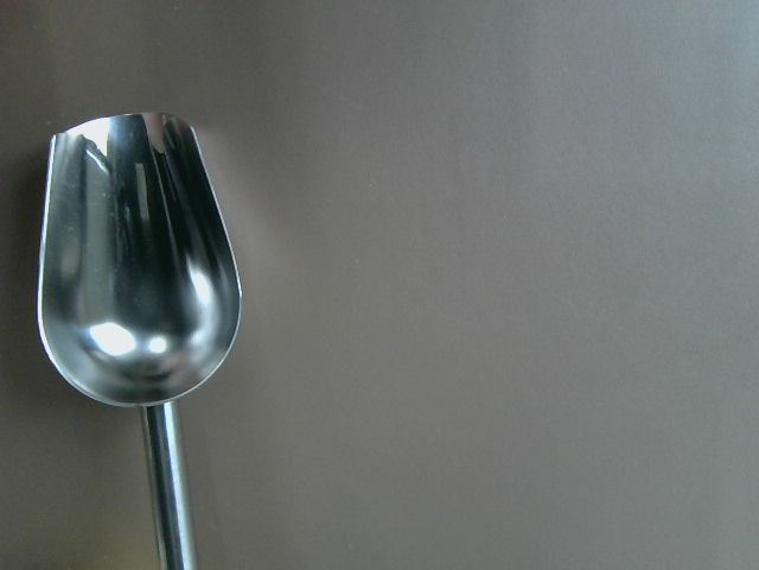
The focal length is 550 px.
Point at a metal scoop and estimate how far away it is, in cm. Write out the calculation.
Position in the image: (138, 302)
Opposite edges: (40, 334), (230, 345)
Apparent size = √((230 − 40)² + (345 − 334)²) = 190 px
Physical size ≈ 8.9 cm
Distance from the camera = focal length × physical size ÷ apparent size = 550 × 8.9 ÷ 190 = 25.8 cm
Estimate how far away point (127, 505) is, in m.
0.324
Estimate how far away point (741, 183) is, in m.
0.319
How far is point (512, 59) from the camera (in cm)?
29.8
